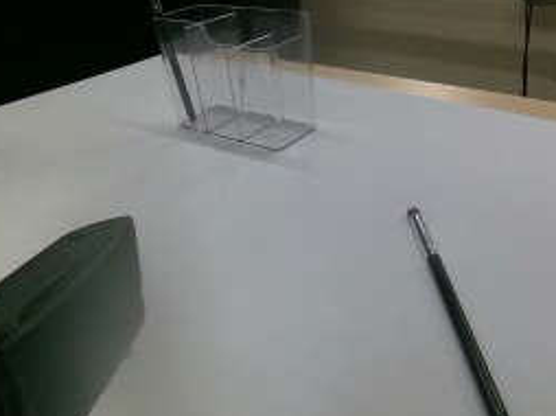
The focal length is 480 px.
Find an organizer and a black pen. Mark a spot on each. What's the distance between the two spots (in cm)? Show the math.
Organizer: at (237, 53), depth ≈ 36.3 cm
Black pen: at (493, 403), depth ≈ 18.2 cm
Gap in the image plane ≈ 23.2 cm
Depth gap = 36.3 − 18.2 = 18.1 cm
Total distance = √(gap in the image plane² + depth gap²) = √(23.2² + 18.1²) = 29.4 cm
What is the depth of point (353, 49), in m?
1.71
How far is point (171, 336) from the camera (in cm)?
23.0
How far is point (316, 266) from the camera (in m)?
0.27
